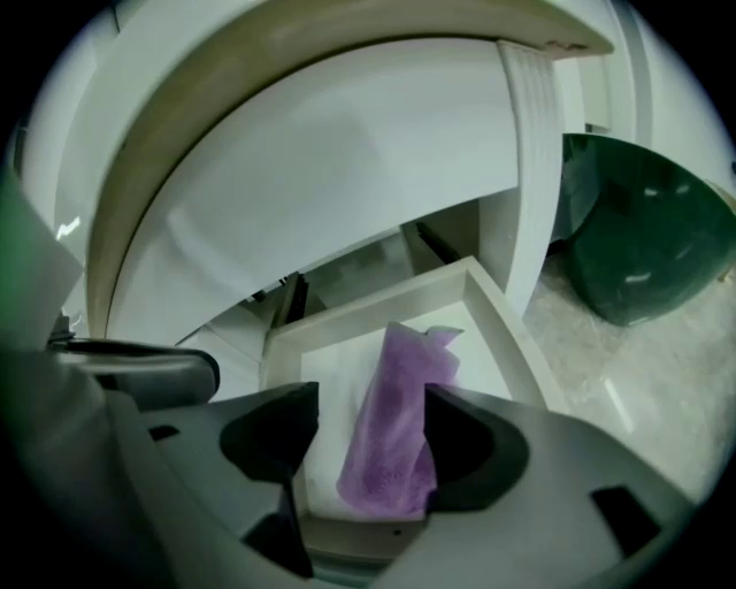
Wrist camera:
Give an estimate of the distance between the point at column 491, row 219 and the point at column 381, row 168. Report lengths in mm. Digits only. 111
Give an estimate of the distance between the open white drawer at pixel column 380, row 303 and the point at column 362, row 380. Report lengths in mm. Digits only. 91
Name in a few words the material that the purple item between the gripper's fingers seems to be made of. Soft cloth or fabric
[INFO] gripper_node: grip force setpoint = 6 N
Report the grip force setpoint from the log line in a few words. 6 N
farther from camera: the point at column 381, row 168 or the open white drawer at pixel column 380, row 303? open white drawer at pixel column 380, row 303
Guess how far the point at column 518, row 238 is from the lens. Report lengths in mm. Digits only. 106
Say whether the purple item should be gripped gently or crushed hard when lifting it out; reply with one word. Gently
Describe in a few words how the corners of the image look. Dark, with black vignetting
